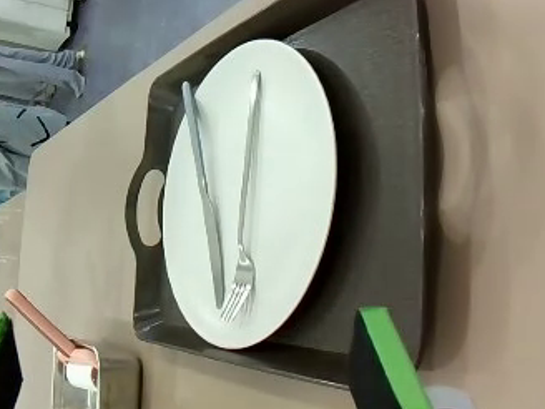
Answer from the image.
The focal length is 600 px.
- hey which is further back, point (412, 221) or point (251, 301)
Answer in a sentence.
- Given point (412, 221) and point (251, 301), the farther one from the lens is point (251, 301).
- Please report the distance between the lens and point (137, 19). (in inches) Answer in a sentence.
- Seen from the camera, point (137, 19) lies at a depth of 125.3 inches.
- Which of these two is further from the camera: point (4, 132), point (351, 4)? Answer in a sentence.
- Looking at point (4, 132) and point (351, 4), the one further back is point (4, 132).
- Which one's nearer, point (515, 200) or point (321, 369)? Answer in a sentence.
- For point (515, 200) versus point (321, 369), closer to the camera is point (515, 200).
